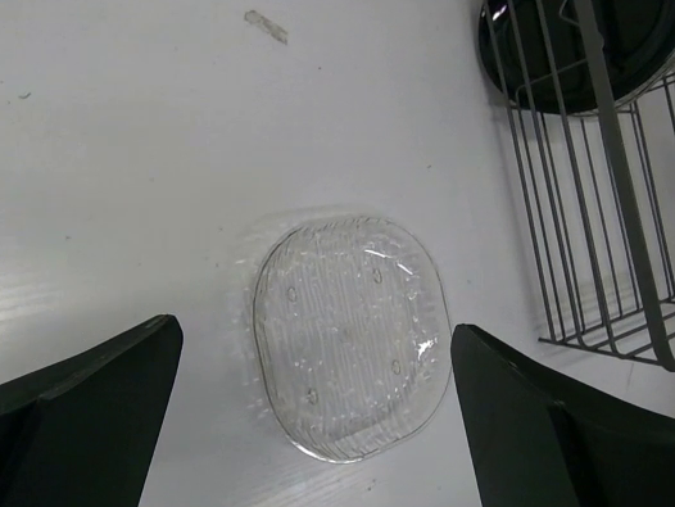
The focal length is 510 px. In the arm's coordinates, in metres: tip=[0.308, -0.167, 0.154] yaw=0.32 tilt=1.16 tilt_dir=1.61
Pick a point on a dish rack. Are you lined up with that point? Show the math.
Dish rack: pixel (617, 276)
Going straight down, the gripper lands at: (182, 349)
Gap right in the picture ≈ 0.414 m
Gap up in the picture ≈ 0.082 m
Picture right, in the arm's axes = (cos(yaw), sin(yaw)) = (cos(0.32), sin(0.32)) = (0.949, 0.315)
Picture up, in the arm's axes = (-sin(yaw), cos(yaw)) = (-0.315, 0.949)
Move = gap right × picture right + gap up × picture up = 0.414 × (0.949, 0.315) + 0.082 × (-0.315, 0.949) = (0.367, 0.208) m
Target = tip + move = (0.308, -0.167) + (0.367, 0.208) = (0.675, 0.041) m
Distance to move = √(0.367² + 0.208²) = 0.422 m
Lined up (within 0.02 m)? 0.422 ≥ 0.02, so no
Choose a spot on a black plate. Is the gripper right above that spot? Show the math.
Black plate: pixel (646, 0)
Going straight down, the gripper lands at: (182, 349)
Gap right in the picture ≈ 0.266 m
Gap up in the picture ≈ 0.240 m
Picture right, in the arm's axes = (cos(yaw), sin(yaw)) = (cos(0.32), sin(0.32)) = (0.949, 0.315)
Picture up, in the arm's axes = (-sin(yaw), cos(yaw)) = (-0.315, 0.949)
Move = gap right × picture right + gap up × picture up = 0.266 × (0.949, 0.315) + 0.240 × (-0.315, 0.949) = (0.177, 0.312) m
Target = tip + move = (0.308, -0.167) + (0.177, 0.312) = (0.485, 0.145) m
Distance to move = √(0.177² + 0.312²) = 0.359 m
Lined up (within 0.02 m)? 0.359 ≥ 0.02, so no
